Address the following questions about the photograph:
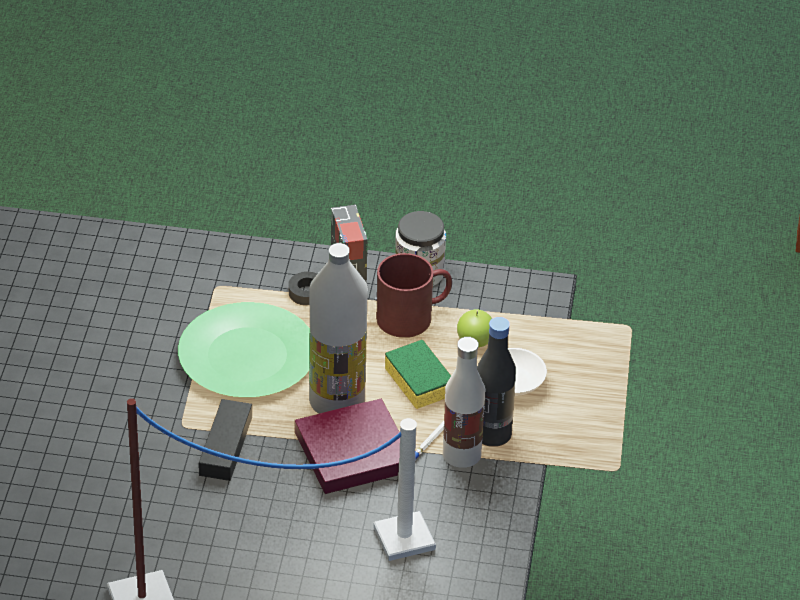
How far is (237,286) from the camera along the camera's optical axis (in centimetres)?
470.9

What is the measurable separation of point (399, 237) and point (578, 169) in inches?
56.36

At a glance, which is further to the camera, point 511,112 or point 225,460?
point 511,112

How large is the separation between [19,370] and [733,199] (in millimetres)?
1950

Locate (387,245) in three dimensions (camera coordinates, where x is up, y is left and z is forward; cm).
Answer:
(11.0, 2.5, 585.2)

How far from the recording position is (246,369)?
4560mm

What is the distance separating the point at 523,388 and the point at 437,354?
15.5cm

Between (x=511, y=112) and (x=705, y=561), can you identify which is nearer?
(x=705, y=561)

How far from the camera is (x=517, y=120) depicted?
6.16 metres

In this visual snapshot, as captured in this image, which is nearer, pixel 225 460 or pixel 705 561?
pixel 225 460

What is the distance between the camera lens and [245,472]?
4402 mm

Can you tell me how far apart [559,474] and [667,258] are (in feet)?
2.15

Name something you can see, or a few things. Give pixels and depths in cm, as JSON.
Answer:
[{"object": "bottle", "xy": [464, 409], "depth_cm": 433.4}]

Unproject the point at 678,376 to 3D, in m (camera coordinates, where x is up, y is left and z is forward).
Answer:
(-0.148, -0.538, 5.592)

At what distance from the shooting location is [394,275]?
15.250ft

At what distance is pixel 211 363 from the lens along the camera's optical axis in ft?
14.99

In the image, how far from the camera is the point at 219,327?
4623 millimetres

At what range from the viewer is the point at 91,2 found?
6426 mm
